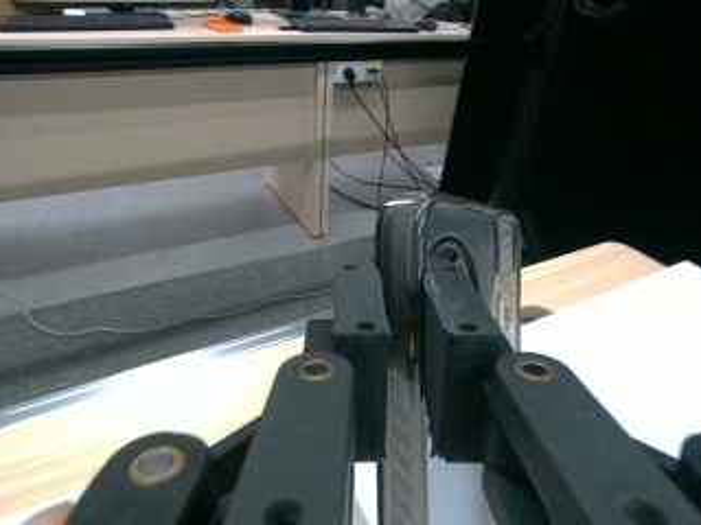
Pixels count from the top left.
What is the true 3D distance from pixel (410,440) to pixel (474,246)? 5.8 cm.
Of pixel (557,318) and pixel (596,121), which sits deeper in the scene? Pixel (596,121).
what is distance between pixel (596,121) and pixel (557,318) 95.4 cm.
Along the viewing direction, how far away is pixel (410,440)? 9.6 cm.
